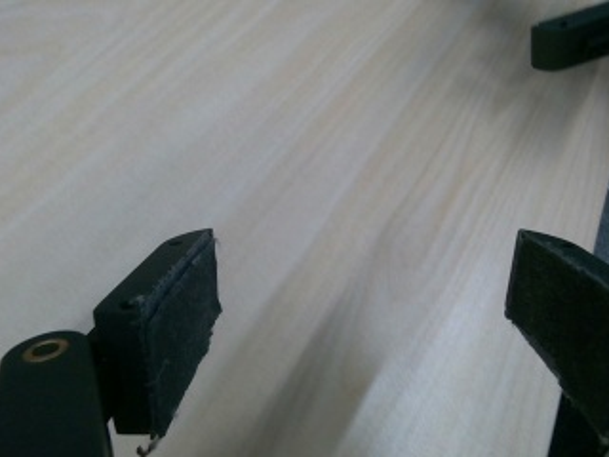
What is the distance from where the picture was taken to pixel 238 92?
18.0cm

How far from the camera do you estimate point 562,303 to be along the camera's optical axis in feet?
0.255

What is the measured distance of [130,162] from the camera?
0.506 ft

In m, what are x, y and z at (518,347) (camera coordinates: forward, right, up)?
(0.150, 0.080, -0.045)

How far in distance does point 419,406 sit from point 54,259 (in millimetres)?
126

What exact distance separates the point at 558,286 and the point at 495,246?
95mm

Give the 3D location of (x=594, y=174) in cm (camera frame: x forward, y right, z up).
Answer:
(20.2, 14.9, 2.8)

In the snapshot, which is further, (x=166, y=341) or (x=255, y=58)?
(x=255, y=58)

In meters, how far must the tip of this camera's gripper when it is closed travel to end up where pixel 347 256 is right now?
0.041

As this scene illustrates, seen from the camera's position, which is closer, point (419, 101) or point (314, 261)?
point (314, 261)

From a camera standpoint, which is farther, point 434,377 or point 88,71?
point 88,71

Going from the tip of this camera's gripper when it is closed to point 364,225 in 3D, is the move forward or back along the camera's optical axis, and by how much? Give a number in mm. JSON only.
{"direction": "forward", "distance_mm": 48}

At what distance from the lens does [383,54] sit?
210 mm

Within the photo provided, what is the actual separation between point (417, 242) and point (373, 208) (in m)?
0.022

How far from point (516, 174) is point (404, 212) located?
67 millimetres

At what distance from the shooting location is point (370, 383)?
134 millimetres

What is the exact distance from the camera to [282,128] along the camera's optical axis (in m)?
0.175

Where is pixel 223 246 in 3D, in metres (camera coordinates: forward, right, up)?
(0.146, -0.028, -0.006)

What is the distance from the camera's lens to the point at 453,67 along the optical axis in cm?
21.7

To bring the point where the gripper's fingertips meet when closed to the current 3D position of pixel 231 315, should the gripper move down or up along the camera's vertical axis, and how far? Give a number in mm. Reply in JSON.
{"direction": "down", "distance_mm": 21}

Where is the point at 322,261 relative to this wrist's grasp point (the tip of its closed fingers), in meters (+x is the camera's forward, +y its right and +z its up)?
(0.038, -0.009, -0.005)

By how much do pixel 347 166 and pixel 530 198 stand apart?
88 mm

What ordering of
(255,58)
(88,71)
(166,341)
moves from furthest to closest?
(255,58) → (88,71) → (166,341)

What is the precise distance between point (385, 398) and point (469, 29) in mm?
213

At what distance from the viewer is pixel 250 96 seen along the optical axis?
0.180 metres

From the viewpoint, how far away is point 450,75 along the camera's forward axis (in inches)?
8.42

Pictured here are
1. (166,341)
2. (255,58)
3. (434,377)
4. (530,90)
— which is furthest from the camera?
(530,90)
